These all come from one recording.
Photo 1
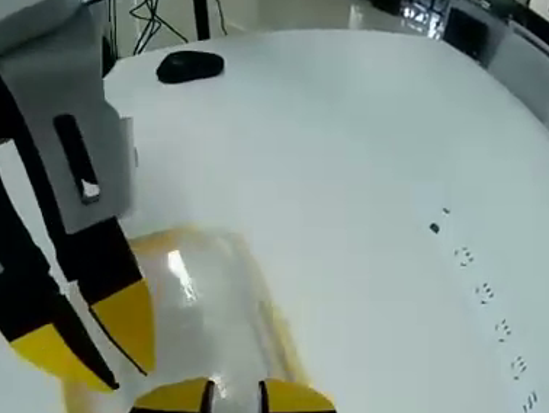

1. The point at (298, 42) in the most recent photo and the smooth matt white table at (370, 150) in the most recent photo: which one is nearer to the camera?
That's the smooth matt white table at (370, 150) in the most recent photo.
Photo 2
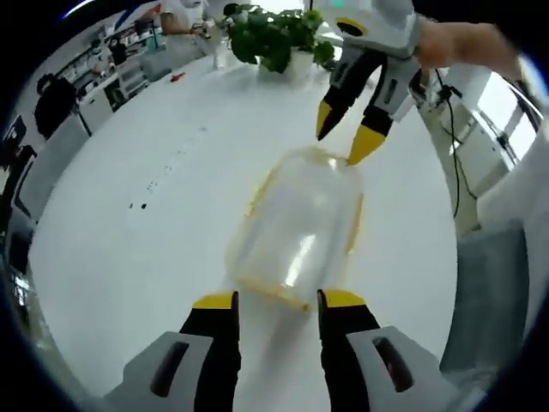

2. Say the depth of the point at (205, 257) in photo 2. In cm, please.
Depth: 21.7 centimetres.
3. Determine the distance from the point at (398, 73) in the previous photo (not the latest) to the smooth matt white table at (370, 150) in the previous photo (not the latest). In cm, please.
Around 26.1 centimetres.
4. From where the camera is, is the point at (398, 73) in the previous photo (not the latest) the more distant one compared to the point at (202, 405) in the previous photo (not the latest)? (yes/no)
yes
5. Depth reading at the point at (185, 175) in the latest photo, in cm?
28.1 centimetres.
